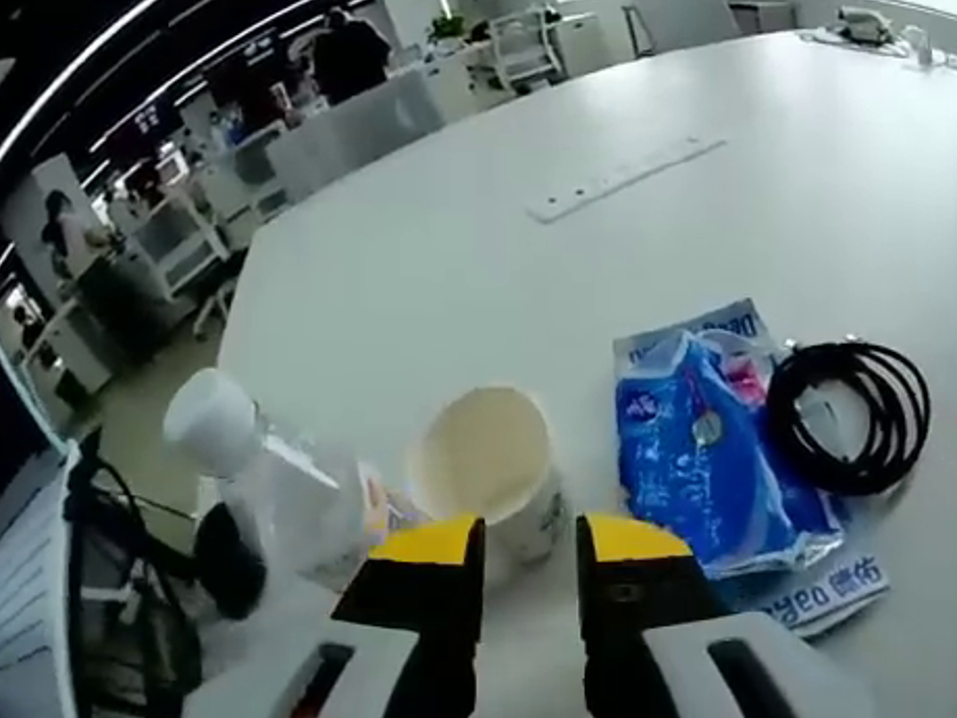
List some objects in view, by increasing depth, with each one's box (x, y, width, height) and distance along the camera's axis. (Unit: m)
clear plastic bottle: [162, 368, 248, 223]; 0.127 m
black coiled cable: [766, 339, 166, 156]; 0.194 m
white paper cup: [408, 387, 158, 175]; 0.197 m
blue plastic packet: [616, 331, 227, 248]; 0.206 m
white power strip: [526, 137, 200, 86]; 0.494 m
office chair: [131, 189, 104, 148]; 1.981 m
office chair: [231, 129, 60, 92]; 2.087 m
office chair: [491, 8, 73, 84]; 2.947 m
green potted plant: [429, 12, 37, 34]; 3.026 m

